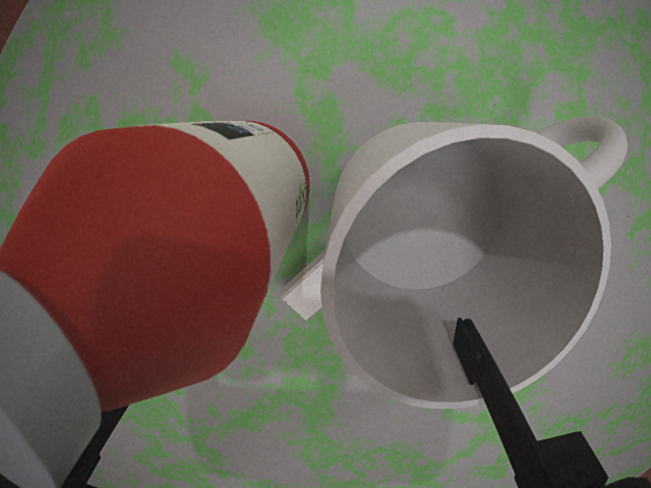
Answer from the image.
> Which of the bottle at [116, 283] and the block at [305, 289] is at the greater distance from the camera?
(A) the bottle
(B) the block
B
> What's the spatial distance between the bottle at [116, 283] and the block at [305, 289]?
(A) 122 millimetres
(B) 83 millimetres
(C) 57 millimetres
A
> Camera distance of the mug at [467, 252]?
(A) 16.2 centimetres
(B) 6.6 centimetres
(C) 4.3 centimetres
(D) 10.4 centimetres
A
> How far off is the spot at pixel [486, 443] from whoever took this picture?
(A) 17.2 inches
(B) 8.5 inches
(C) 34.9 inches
B
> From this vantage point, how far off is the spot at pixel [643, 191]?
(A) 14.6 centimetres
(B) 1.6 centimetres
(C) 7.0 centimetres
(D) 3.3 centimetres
A
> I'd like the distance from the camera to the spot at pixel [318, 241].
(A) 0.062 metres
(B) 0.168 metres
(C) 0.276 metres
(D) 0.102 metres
B
